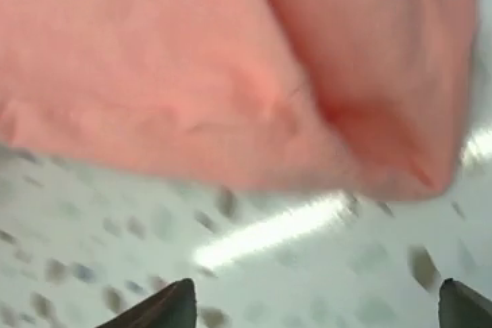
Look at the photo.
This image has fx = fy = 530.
Distance from the fingertips to the salmon-pink cloth t-shirt near (260, 43): 15cm.
